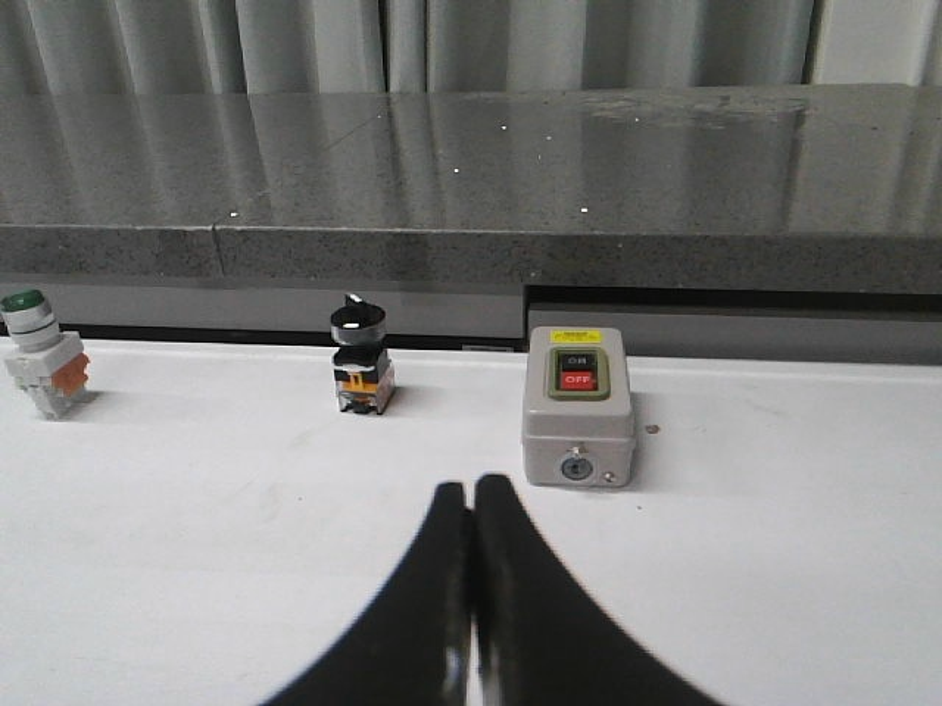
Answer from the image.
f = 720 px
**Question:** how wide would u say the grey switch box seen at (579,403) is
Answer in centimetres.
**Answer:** 5.7 centimetres.

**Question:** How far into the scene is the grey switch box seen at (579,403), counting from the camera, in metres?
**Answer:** 0.381 metres.

